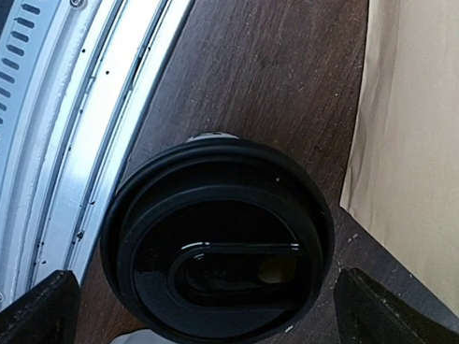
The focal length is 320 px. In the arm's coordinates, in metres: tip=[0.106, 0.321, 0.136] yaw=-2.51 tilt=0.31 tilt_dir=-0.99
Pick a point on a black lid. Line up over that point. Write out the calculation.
Black lid: pixel (217, 235)
Spot straight below the gripper: (206, 286)
Error right in the image ≈ 0.003 m
Error up in the image ≈ 0.021 m
Image right, in the arm's axes = (cos(yaw), sin(yaw)) = (cos(-2.51), sin(-2.51)) = (-0.807, -0.590)
Image up, in the arm's axes = (-sin(yaw), cos(yaw)) = (0.590, -0.807)
Move = error right × image right + error up × image up = 0.003 × (-0.807, -0.590) + 0.021 × (0.590, -0.807) = (0.010, -0.019) m
Target = tip + move = (0.106, 0.321) + (0.010, -0.019) = (0.116, 0.302) m
Length of the move = √(0.010² + (-0.019)²) = 0.021 m
Lined up before moving (within 0.02 m)? 0.021 ≥ 0.02, so no
